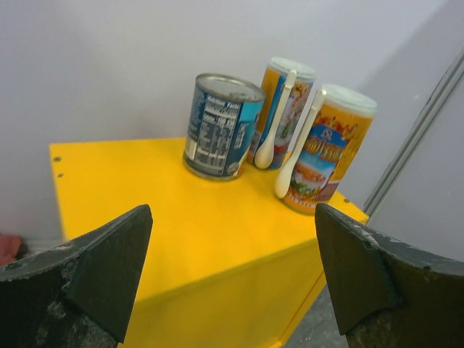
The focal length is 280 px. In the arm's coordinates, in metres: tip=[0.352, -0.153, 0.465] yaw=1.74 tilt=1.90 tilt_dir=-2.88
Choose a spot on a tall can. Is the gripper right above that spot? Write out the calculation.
Tall can: at (228, 101)
Spot straight below the gripper: (195, 326)
Gap right in the picture ≈ -0.007 m, ignoring height (the point only appears right of the landing spot because of the viewpoint)
Gap up in the picture ≈ 0.186 m
Picture right, in the arm's axes = (cos(yaw), sin(yaw)) = (cos(1.74), sin(1.74)) = (-0.168, 0.986)
Picture up, in the arm's axes = (-sin(yaw), cos(yaw)) = (-0.986, -0.168)
Move = gap right · picture right + gap up · picture up = -0.007 · (-0.168, 0.986) + 0.186 · (-0.986, -0.168) = (-0.182, -0.038) m
Goal = tip + move = (0.352, -0.153) + (-0.182, -0.038) = (0.170, -0.191) m
Length of the move = √((-0.182)² + (-0.038)²) = 0.186 m
Lined up (within 0.02 m)? 0.186 ≥ 0.02, so no
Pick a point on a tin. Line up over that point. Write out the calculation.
Tin: at (344, 119)
Spot straight below the gripper: (195, 326)
Gap right in the picture ≈ 0.108 m
Gap up in the picture ≈ 0.150 m
Picture right, in the arm's axes = (cos(yaw), sin(yaw)) = (cos(1.74), sin(1.74)) = (-0.168, 0.986)
Picture up, in the arm's axes = (-sin(yaw), cos(yaw)) = (-0.986, -0.168)
Move = gap right · picture right + gap up · picture up = 0.108 · (-0.168, 0.986) + 0.150 · (-0.986, -0.168) = (-0.166, 0.081) m
Goal = tip + move = (0.352, -0.153) + (-0.166, 0.081) = (0.186, -0.072) m
Length of the move = √((-0.166)² + 0.081²) = 0.185 m
Lined up to begin with (within 0.02 m)? 0.185 ≥ 0.02, so no
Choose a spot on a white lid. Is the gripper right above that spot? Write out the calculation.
White lid: at (283, 64)
Spot straight below the gripper: (195, 326)
Gap right in the picture ≈ 0.052 m
Gap up in the picture ≈ 0.253 m
Picture right, in the arm's axes = (cos(yaw), sin(yaw)) = (cos(1.74), sin(1.74)) = (-0.168, 0.986)
Picture up, in the arm's axes = (-sin(yaw), cos(yaw)) = (-0.986, -0.168)
Move = gap right · picture right + gap up · picture up = 0.052 · (-0.168, 0.986) + 0.253 · (-0.986, -0.168) = (-0.258, 0.009) m
Goal = tip + move = (0.352, -0.153) + (-0.258, 0.009) = (0.094, -0.144) m
Length of the move = √((-0.258)² + 0.009²) = 0.258 m
Lined up (within 0.02 m)? 0.258 ≥ 0.02, so no
